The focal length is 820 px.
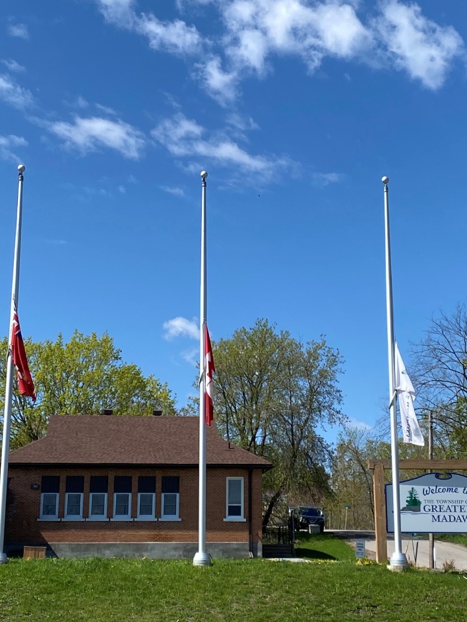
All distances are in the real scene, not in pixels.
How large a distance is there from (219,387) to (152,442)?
20.2 m

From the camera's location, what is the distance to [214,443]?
3501 centimetres

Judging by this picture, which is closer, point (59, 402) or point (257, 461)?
point (257, 461)

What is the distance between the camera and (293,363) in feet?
181

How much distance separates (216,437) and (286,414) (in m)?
18.8

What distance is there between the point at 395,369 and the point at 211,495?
43.2 ft

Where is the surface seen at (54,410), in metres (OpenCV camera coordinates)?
(-11.31, 6.31, 52.55)

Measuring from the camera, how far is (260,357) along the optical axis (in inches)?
2165

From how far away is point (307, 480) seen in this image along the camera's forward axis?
177ft

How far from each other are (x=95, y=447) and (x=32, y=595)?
51.6 feet

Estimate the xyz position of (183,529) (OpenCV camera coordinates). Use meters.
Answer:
(-1.98, 8.75, 33.34)

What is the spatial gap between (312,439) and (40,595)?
1455 inches

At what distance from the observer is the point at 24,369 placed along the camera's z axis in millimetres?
22435

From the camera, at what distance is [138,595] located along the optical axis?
1899 centimetres

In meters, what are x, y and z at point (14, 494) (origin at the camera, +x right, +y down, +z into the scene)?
(-8.70, 7.29, 33.23)

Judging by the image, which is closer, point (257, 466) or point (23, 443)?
point (257, 466)

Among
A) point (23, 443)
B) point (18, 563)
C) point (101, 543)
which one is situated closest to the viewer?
point (18, 563)

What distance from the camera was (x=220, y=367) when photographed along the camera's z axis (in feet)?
180

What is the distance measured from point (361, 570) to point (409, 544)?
22.9 meters

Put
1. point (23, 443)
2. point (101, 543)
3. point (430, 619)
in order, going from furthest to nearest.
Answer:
point (23, 443), point (101, 543), point (430, 619)

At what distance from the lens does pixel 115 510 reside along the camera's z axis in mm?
33418

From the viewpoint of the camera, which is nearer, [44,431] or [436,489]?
[436,489]

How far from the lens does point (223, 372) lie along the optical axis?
54.9 meters
